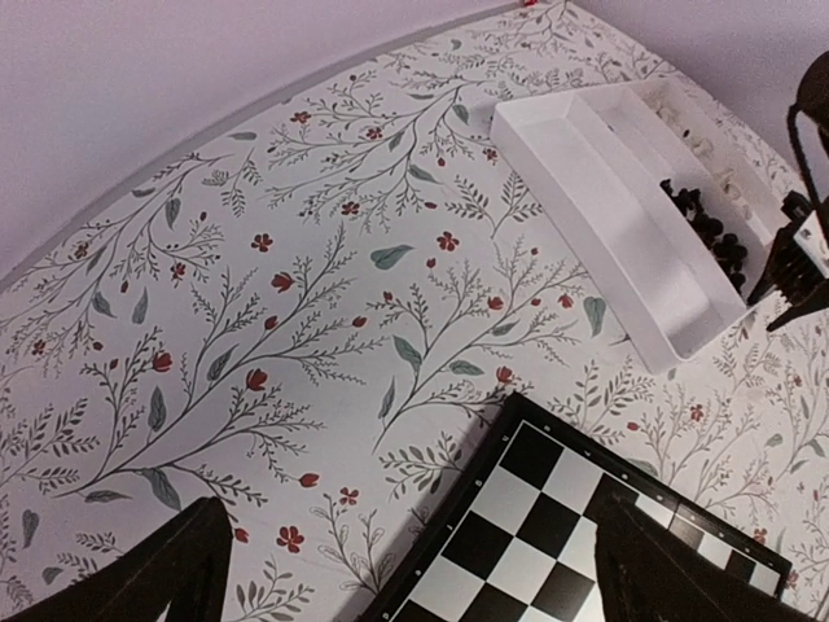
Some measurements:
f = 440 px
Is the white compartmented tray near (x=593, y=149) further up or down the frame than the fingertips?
up
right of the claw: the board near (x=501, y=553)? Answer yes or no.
yes
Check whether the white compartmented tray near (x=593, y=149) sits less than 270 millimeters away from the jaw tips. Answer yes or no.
no
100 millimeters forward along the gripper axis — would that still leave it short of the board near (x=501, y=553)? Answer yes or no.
no
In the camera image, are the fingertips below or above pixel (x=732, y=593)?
above
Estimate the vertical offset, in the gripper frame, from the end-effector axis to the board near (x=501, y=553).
138 millimeters down
